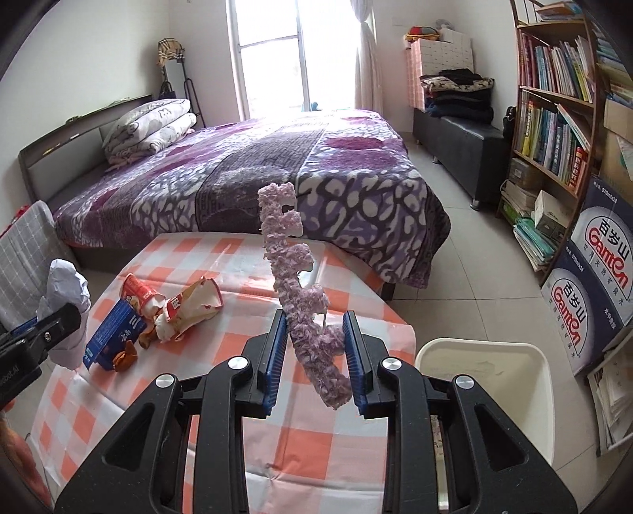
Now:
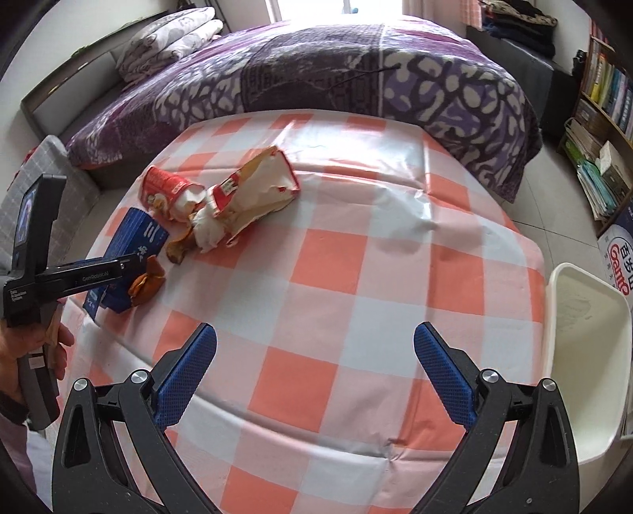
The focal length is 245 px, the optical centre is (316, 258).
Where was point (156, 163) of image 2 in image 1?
[132, 267]
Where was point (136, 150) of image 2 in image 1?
[114, 243]
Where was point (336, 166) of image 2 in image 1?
[248, 288]
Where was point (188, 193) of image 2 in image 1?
[154, 300]
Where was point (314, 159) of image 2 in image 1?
[235, 281]
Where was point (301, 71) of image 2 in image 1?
[237, 199]
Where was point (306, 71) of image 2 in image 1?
[240, 200]
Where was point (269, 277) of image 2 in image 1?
[200, 361]
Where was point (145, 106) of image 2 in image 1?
[123, 207]
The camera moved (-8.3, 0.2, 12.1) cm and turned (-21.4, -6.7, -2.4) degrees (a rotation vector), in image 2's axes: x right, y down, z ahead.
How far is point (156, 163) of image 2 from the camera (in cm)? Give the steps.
In image 1: (132, 267)
Lens distortion: too large to triangulate
Estimated depth ≈ 34.7 cm
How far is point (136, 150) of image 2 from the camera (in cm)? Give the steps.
In image 1: (114, 243)
Lens distortion: too large to triangulate
Estimated depth ≈ 55.4 cm
